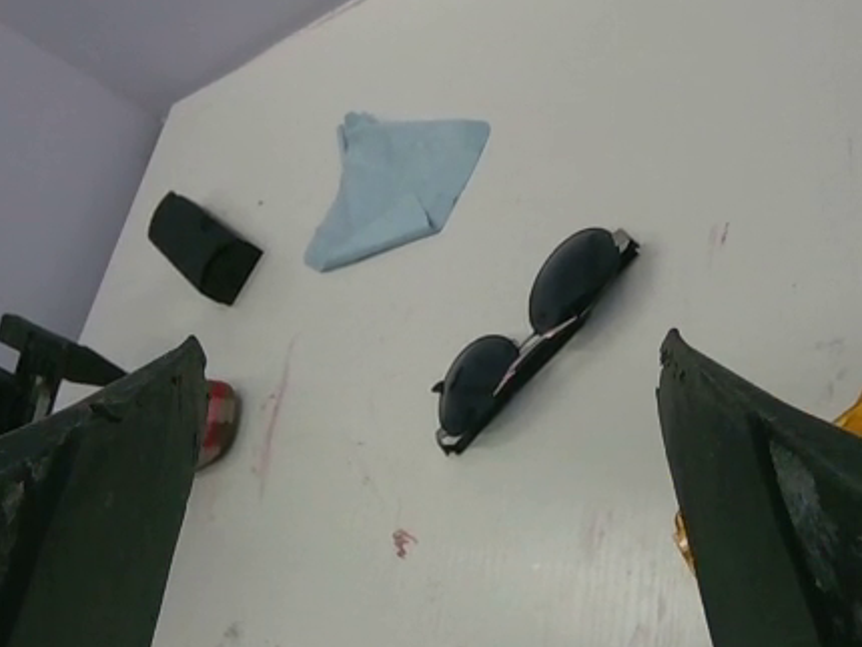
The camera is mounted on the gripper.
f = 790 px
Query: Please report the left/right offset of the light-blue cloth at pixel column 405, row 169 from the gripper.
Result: 0.031 metres left
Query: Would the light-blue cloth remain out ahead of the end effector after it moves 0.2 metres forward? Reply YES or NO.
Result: YES
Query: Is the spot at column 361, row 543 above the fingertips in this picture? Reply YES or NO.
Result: NO
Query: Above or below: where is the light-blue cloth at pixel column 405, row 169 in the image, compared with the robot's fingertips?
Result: above
